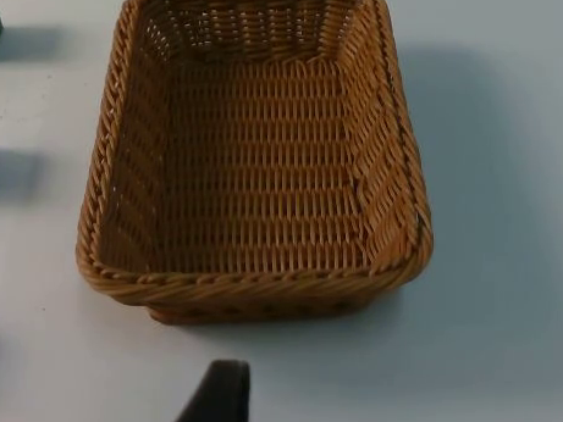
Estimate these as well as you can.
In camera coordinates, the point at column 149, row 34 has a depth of 56 cm.
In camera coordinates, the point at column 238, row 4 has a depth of 58 cm.
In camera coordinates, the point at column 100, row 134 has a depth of 47 cm.
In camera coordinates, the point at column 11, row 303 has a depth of 46 cm.
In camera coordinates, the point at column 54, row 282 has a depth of 47 cm.
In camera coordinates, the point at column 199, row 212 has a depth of 50 cm.
